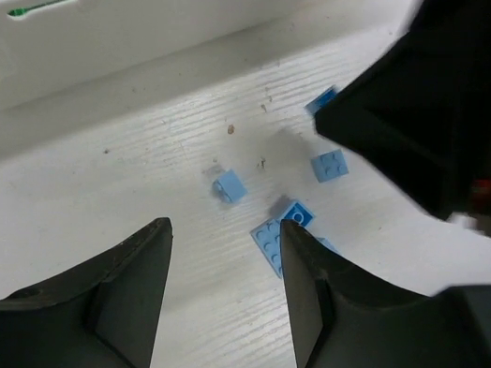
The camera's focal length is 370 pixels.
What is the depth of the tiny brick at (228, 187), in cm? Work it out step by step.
Actual size ~ 1.6 cm
Edge pixels: (219, 177), (239, 199)
Size in the image = sqrt((239 - 219)**2 + (199 - 177)**2) = 30 px
Distance = focal length * actual size / size in the image = 370 * 1.6 / 30 = 19.7 cm
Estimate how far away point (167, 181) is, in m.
0.203
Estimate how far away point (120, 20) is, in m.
0.147
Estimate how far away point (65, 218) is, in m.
0.191
